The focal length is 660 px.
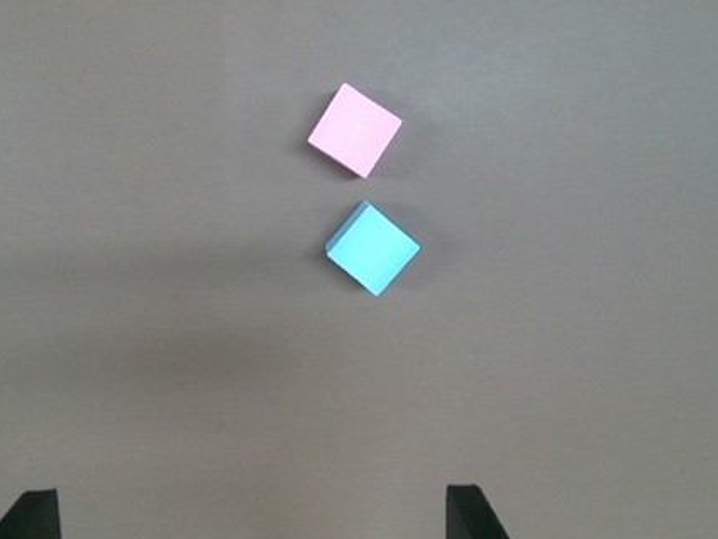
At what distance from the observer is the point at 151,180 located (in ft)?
2.049

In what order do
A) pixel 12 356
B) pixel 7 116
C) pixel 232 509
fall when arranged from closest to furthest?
1. pixel 7 116
2. pixel 12 356
3. pixel 232 509

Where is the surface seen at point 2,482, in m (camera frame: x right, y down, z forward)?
(-0.384, 0.230, 0.673)

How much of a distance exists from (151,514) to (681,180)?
636 millimetres

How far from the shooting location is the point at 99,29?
596 millimetres

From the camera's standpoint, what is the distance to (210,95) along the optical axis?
24.15 inches

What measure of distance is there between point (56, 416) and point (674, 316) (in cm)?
63.9

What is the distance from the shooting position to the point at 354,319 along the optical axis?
0.661m

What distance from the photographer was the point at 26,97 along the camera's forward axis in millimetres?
603

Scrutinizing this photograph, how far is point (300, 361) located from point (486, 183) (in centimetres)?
25.4

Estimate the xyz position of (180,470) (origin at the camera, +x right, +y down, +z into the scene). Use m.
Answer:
(-0.190, 0.213, 0.681)

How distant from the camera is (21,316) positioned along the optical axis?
641 mm

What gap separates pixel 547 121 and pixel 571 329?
207mm

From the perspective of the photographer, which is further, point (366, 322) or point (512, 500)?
point (512, 500)

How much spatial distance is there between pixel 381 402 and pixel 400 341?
67 millimetres

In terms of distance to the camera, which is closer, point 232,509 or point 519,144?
point 519,144

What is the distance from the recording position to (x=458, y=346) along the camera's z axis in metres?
0.673

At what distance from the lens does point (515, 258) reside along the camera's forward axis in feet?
2.164

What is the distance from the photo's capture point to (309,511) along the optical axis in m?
0.697

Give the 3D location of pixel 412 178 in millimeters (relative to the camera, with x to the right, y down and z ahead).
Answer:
(50, -88, 639)

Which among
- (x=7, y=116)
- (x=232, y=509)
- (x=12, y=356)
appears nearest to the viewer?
(x=7, y=116)

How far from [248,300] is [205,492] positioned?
215mm

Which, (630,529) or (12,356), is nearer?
(12,356)
